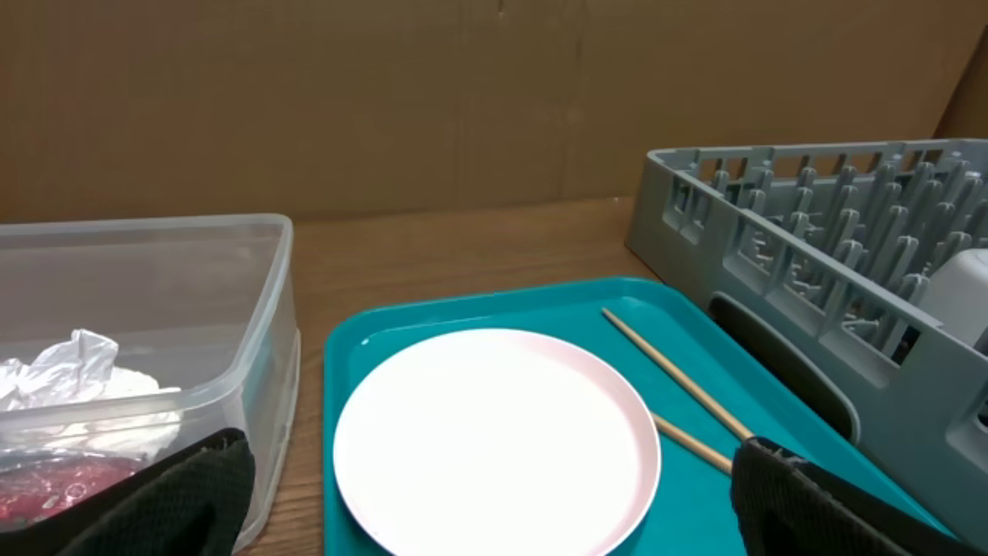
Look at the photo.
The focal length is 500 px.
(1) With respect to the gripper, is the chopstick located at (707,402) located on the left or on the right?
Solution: Easy: right.
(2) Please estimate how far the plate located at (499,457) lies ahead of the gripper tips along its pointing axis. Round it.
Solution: Approximately 0.15 metres.
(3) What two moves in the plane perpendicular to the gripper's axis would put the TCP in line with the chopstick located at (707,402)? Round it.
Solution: It's 0.15 metres to the right and 0.15 metres down.
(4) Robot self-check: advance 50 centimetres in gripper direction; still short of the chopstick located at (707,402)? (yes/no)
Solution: No
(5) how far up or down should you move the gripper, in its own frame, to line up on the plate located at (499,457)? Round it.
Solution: The up/down offset of the plate located at (499,457) from the tool axis, in the tool frame, is 0.15 metres down.
